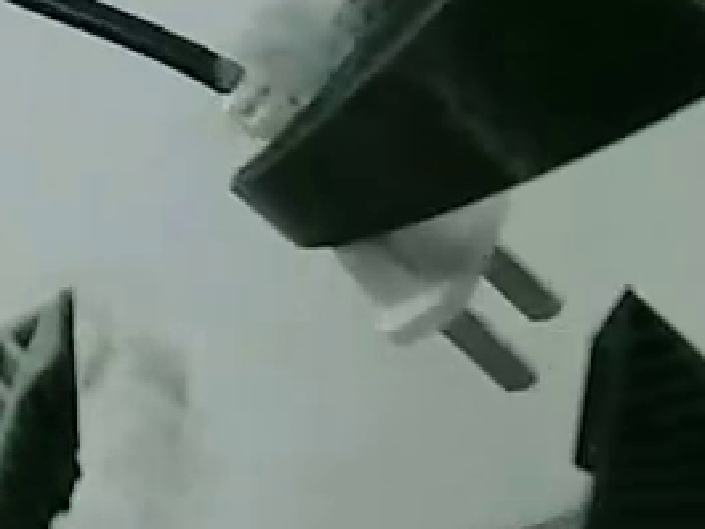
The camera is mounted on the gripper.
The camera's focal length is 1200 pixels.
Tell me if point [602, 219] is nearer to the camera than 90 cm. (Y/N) Y.
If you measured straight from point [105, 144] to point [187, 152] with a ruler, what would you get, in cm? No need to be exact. 4 cm.
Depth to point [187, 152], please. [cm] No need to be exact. 52 cm.
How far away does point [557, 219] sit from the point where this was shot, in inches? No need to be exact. 24 in.
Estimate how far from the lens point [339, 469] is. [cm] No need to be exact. 58 cm.
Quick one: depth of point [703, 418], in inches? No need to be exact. 4 in.
